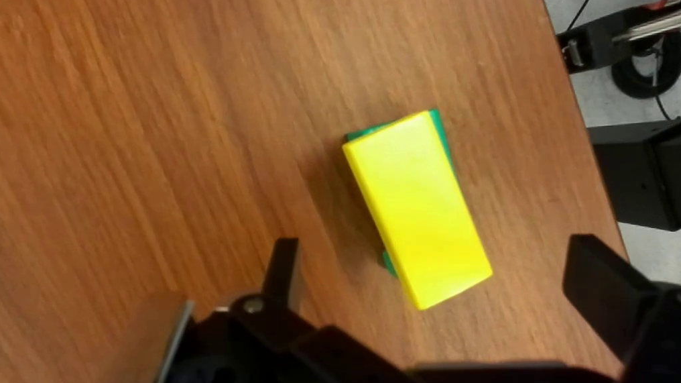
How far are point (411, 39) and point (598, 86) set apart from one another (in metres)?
1.06

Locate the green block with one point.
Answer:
(438, 123)

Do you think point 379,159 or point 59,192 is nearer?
point 379,159

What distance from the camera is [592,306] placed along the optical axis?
5.61 inches

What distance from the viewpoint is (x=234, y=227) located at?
19.2 centimetres

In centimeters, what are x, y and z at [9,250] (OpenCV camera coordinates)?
(-11.9, 2.1, 18.0)

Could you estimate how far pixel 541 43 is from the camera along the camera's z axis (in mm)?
206

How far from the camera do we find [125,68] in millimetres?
182

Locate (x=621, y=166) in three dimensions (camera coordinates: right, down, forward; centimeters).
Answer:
(24.2, -2.2, 41.8)

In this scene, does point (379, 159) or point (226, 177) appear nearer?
point (379, 159)

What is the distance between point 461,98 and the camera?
20.2 centimetres

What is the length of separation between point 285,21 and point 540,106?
0.11 metres

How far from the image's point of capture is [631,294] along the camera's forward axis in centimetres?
12.4

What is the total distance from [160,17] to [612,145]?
1.245ft

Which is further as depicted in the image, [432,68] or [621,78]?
[621,78]

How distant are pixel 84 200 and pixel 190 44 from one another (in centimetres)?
6.9

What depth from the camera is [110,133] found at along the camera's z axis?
7.20 inches

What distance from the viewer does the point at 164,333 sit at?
4.02 inches
